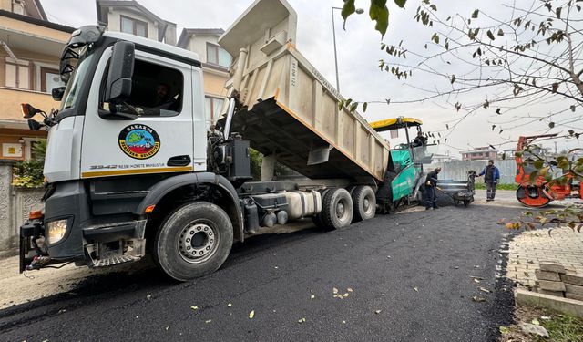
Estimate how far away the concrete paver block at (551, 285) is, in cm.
238.5
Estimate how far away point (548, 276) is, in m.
2.418
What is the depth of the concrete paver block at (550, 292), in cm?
238.5
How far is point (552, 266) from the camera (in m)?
2.394
